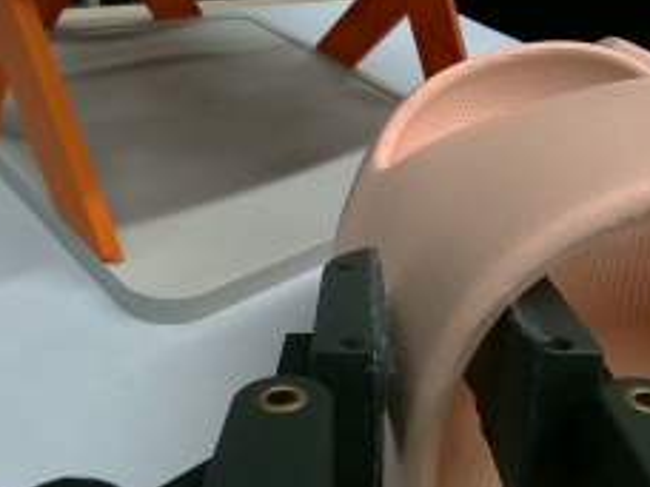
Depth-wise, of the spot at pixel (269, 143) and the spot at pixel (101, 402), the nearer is the spot at pixel (101, 402).
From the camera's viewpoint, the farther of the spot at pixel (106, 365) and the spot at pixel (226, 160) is the spot at pixel (226, 160).
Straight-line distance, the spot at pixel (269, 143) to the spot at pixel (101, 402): 6in.
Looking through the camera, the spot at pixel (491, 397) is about 3in away.
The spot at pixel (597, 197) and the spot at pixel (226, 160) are 9in apart.
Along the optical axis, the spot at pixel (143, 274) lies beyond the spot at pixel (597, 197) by 6in.
